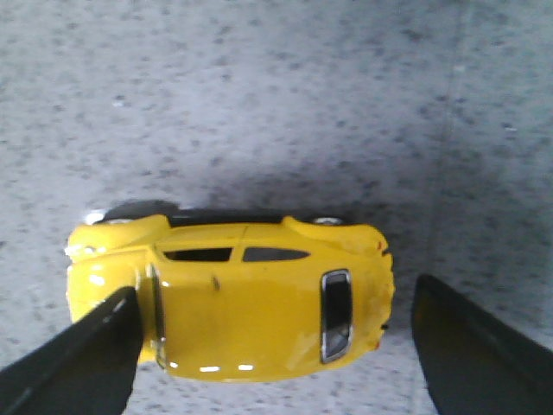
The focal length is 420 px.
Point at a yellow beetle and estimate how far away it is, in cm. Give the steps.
Position in the image: (262, 297)
Edge pixels: (67, 296), (391, 296)
Apparent size = 391 − 67 = 324 px
True size ≈ 9.3 cm
Distance from the camera = focal length × true size / apparent size = 420 × 9.3 / 324 = 12.1 cm
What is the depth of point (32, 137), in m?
0.15
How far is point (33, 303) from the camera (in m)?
0.16
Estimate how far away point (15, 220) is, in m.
0.15
